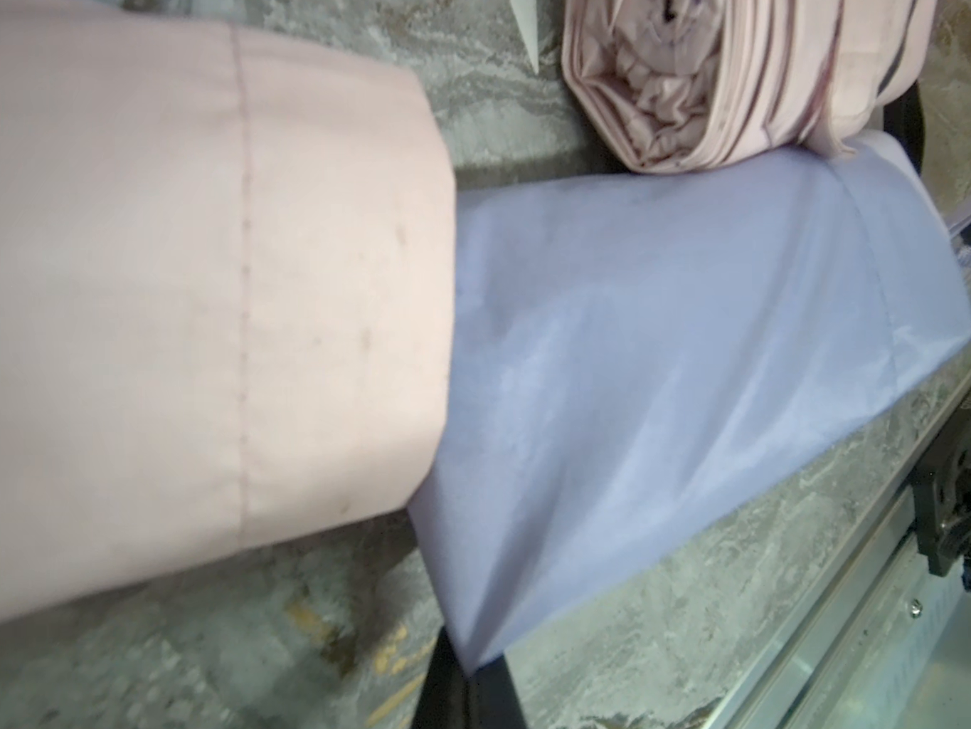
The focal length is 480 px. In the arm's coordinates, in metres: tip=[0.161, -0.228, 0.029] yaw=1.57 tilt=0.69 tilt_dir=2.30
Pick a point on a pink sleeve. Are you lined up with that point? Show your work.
Pink sleeve: at (92, 300)
Where the gripper would land if lowered vertically: (429, 602)
Gap right in the image ~ -0.055 m
Gap up in the image ~ 0.059 m
Image right, in the arm's axes = (cos(yaw), sin(yaw)) = (cos(1.57), sin(1.57)) = (0.001, 1.000)
Image up, in the arm's axes = (-sin(yaw), cos(yaw)) = (-1.000, 0.001)
Move = gap right * image right + gap up * image up = -0.055 * (0.001, 1.000) + 0.059 * (-1.000, 0.001) = (-0.059, -0.055) m
Target = tip + move = (0.161, -0.228) + (-0.059, -0.055) = (0.102, -0.283) m
Distance to move = sqrt((-0.059)**2 + (-0.055)**2) = 0.081 m
Lined up (within 0.02 m)? 0.081 >= 0.02, so no
